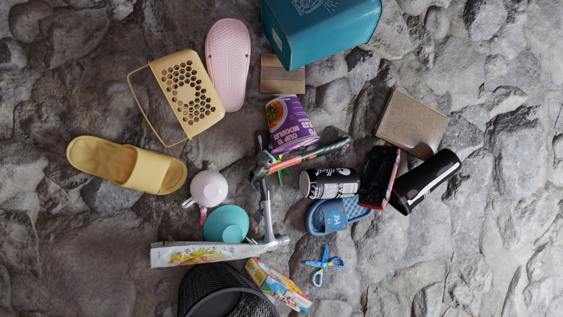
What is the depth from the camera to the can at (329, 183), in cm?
106.8
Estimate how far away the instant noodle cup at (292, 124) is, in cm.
99.0
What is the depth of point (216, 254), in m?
0.93
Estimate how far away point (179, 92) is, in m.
0.83
